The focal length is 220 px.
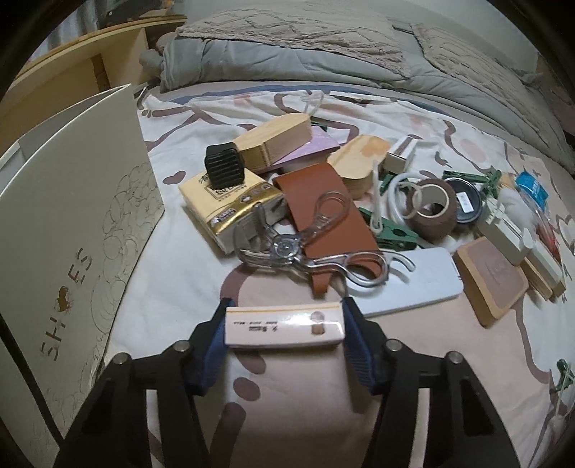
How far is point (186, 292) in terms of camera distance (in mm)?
127

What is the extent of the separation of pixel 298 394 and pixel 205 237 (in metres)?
0.118

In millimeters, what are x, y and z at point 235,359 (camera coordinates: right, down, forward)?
(-26, 58, 102)

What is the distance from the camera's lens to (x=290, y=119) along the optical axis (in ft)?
0.624

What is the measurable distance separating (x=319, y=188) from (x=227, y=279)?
87mm

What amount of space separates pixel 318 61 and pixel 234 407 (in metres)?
0.670

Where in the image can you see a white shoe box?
(72, 230)

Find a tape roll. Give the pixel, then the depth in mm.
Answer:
[431,209], 133 mm

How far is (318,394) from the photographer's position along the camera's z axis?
0.090 metres

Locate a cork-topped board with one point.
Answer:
(492, 281)

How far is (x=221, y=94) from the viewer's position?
1.034 feet

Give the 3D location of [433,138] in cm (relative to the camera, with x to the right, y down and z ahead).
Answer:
(20.1, -14.8, 22.5)

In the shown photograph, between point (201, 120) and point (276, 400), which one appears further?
point (201, 120)

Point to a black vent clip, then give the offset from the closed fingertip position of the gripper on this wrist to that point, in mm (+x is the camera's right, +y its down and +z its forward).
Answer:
(223, 167), offset (-42, -89, 10)

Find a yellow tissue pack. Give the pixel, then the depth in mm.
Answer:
(230, 202), 136 mm

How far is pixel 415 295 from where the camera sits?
0.114 m

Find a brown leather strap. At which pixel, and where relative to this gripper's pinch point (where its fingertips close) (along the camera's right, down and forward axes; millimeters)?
(323, 212), offset (25, -57, 10)

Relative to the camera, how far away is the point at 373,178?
6.38 inches

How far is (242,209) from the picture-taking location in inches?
5.19

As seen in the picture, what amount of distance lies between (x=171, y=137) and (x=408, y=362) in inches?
13.16

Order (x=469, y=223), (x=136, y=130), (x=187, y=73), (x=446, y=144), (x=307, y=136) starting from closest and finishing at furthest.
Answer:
(x=136, y=130) < (x=469, y=223) < (x=307, y=136) < (x=446, y=144) < (x=187, y=73)

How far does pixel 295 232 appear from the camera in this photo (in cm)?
14.7

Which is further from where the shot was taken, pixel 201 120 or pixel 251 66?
pixel 251 66
